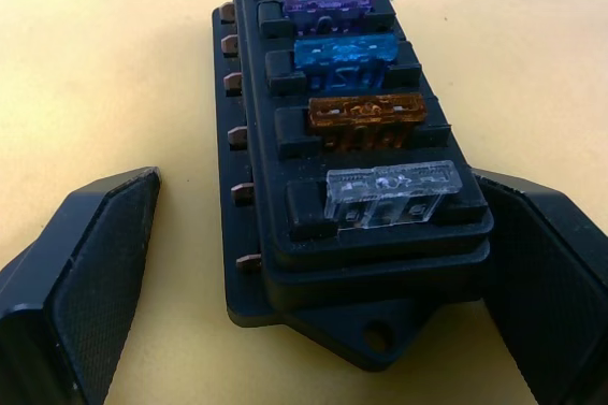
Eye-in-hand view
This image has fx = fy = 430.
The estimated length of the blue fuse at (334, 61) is 2.1 cm.
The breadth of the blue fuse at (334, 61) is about 1.1 cm.
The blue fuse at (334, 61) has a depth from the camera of 8.5 cm.
